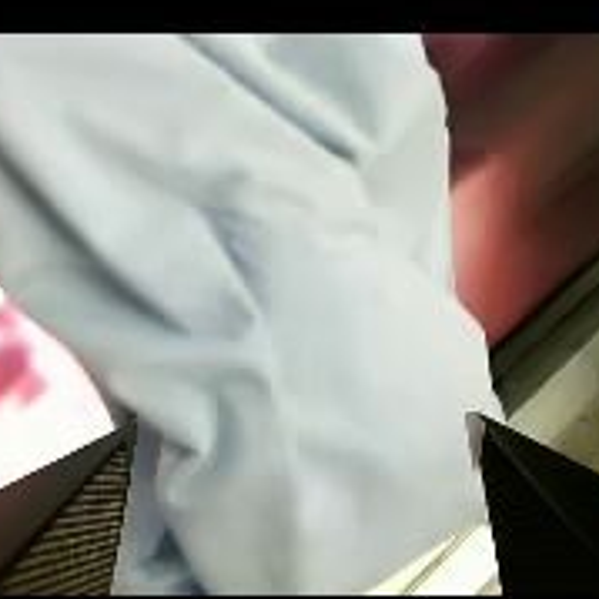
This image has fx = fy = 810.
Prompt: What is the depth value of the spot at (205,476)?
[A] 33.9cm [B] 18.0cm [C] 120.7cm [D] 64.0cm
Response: A

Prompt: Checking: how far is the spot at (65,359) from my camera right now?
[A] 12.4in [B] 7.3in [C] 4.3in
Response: A

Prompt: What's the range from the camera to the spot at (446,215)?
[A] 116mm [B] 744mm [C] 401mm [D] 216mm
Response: C

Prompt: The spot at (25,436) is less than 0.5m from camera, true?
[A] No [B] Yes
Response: B

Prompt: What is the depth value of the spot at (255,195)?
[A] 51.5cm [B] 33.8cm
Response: B

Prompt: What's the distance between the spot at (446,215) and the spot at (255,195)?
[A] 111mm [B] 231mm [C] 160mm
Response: A

